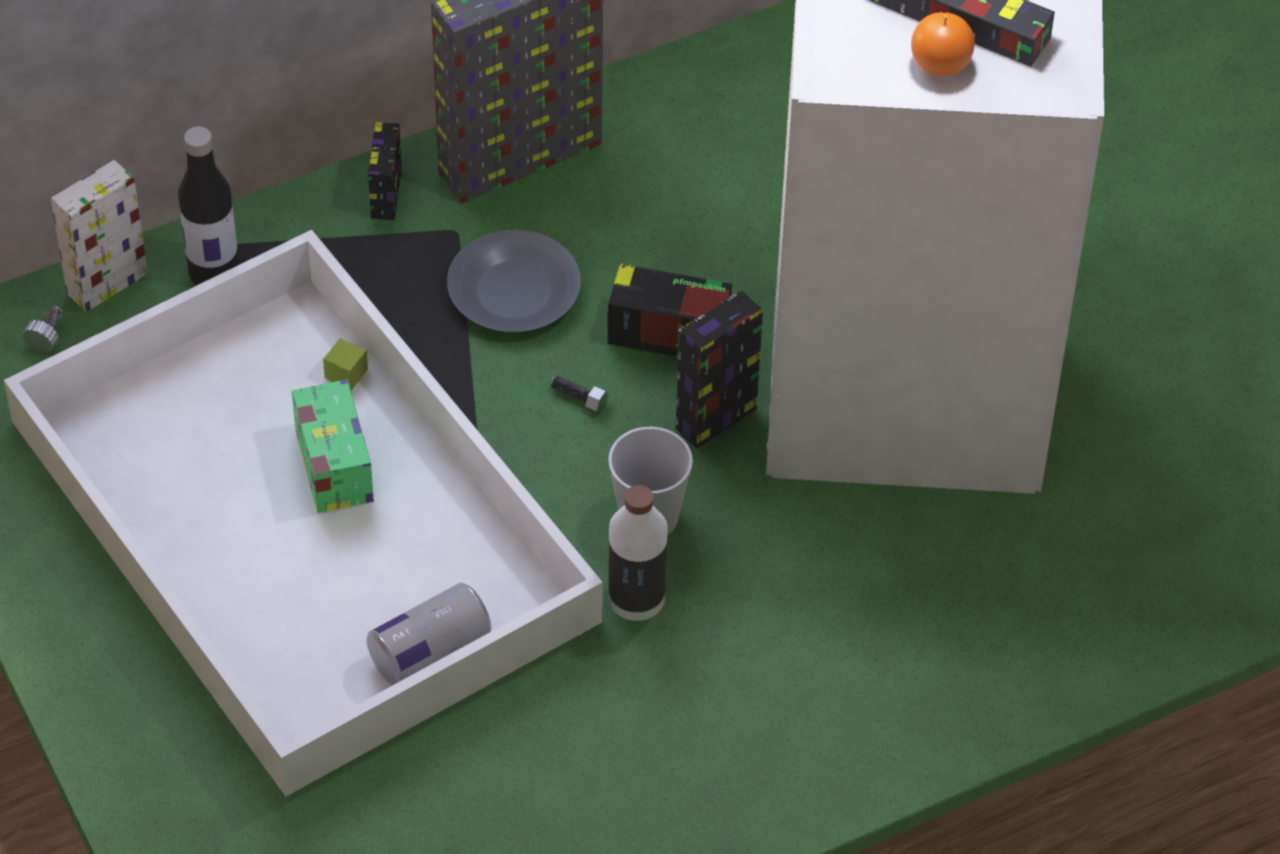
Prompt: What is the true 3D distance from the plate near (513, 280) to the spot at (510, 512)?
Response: 0.35 meters

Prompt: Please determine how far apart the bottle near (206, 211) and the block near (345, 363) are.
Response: 0.23 meters

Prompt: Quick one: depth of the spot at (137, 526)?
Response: 4.05 meters

